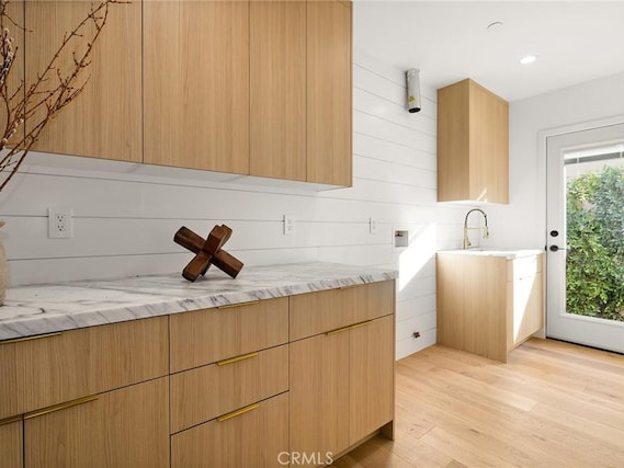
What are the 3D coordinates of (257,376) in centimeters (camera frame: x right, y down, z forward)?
(-21, 54, 126)

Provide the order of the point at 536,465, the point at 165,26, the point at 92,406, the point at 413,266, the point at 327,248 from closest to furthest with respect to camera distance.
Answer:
1. the point at 92,406
2. the point at 165,26
3. the point at 536,465
4. the point at 327,248
5. the point at 413,266

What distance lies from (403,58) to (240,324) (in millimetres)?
2496

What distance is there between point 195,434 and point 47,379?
0.49 metres

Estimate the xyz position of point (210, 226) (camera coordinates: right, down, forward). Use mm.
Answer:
(-544, -41, 1777)

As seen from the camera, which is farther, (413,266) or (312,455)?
(413,266)

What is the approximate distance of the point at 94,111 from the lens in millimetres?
1173

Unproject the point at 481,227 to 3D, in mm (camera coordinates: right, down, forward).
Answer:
(1917, -75, 3865)

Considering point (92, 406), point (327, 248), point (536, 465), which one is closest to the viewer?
point (92, 406)

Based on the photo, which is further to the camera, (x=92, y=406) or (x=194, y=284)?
(x=194, y=284)

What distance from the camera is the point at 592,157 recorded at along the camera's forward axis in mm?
3194

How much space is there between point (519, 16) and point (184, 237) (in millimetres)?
2484

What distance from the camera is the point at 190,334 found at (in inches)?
42.6

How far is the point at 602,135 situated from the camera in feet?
10.2

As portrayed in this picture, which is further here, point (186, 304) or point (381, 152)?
point (381, 152)

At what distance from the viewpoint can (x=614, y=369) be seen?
8.93 feet

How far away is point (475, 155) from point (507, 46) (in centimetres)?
90

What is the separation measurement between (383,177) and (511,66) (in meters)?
1.43

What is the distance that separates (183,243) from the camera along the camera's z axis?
1.46 m

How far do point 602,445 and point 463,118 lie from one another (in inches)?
99.4

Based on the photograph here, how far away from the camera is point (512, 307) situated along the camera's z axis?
291cm

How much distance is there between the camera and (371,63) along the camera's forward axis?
2692 millimetres

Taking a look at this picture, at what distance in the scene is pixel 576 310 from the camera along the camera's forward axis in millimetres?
3320
